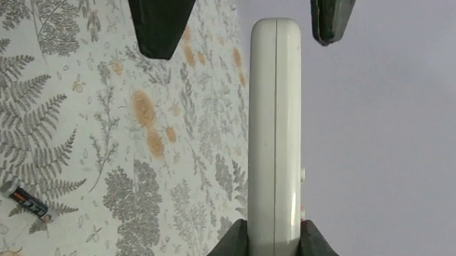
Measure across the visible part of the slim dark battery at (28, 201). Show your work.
Actual size ≈ 4.0 cm
Endpoints: (3, 185), (53, 217)
Size in pixels = √((53 - 3)² + (217 - 185)²) = 59 px
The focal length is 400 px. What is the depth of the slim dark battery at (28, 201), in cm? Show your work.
Depth = focal length × actual size / size in pixels = 400 × 4.0 / 59 = 27.1 cm
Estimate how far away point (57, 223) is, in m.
0.31
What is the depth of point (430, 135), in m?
0.72
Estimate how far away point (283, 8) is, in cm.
79.5
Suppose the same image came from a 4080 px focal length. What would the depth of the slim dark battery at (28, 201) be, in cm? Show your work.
Depth = focal length × actual size / size in pixels = 4080 × 4.0 / 59 = 276.6 cm
